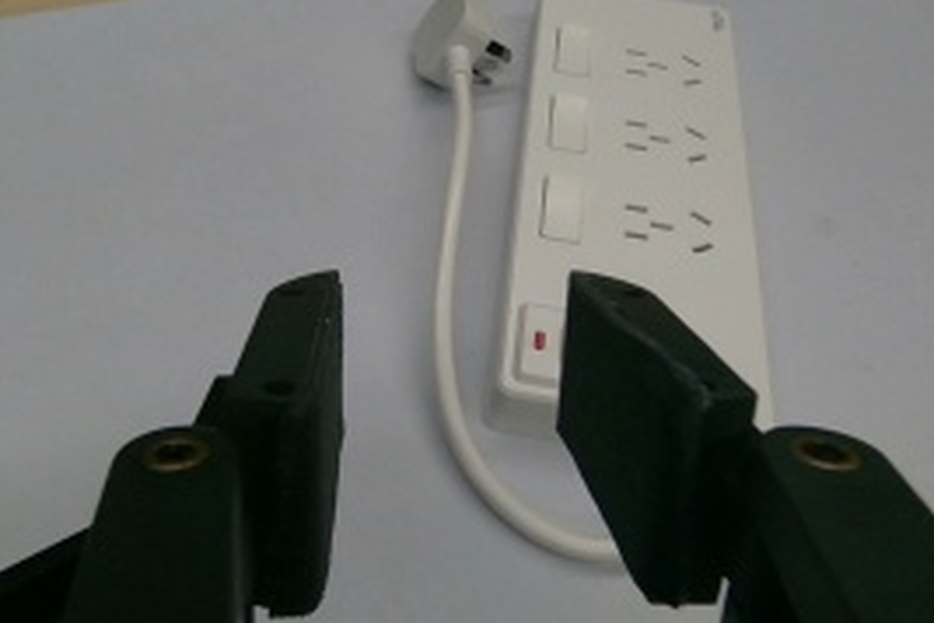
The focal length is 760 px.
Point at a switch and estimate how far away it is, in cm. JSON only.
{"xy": [557, 187], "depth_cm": 27.4}
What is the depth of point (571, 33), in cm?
32.0
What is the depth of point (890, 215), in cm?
31.0
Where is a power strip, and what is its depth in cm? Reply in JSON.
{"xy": [631, 180], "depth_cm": 27.9}
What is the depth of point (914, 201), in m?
0.315
